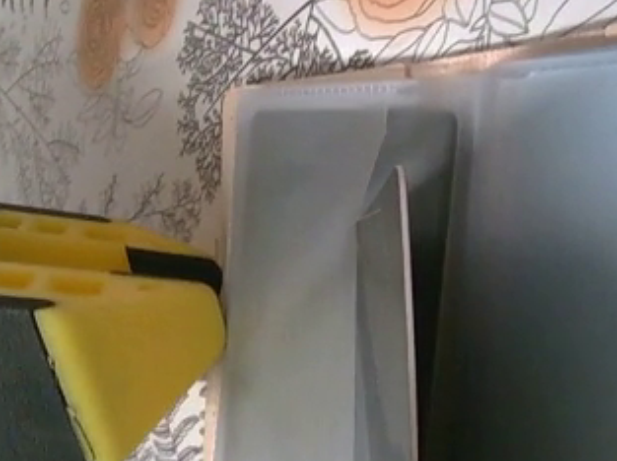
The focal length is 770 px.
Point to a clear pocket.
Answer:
(298, 329)

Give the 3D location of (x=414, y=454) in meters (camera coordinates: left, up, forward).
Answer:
(-0.013, -0.027, 0.090)

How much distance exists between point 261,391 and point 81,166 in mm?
133

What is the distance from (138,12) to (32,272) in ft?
0.36

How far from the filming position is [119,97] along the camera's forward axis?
24.8 centimetres

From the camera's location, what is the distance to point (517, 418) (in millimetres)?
113

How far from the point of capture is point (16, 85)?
0.33 m

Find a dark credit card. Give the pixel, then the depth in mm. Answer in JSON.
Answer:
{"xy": [393, 349], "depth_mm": 109}

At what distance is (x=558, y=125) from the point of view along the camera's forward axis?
4.38 inches

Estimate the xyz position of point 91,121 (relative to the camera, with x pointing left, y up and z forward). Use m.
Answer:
(0.071, 0.036, 0.266)

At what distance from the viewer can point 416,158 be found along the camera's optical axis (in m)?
0.13

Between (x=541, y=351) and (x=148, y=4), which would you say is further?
(x=148, y=4)

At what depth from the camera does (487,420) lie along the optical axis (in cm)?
11.8

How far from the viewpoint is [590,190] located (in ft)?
0.35

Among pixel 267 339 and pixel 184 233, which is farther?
pixel 184 233

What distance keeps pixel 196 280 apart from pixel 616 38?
0.371ft

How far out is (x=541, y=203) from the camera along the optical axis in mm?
113

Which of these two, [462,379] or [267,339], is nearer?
[462,379]
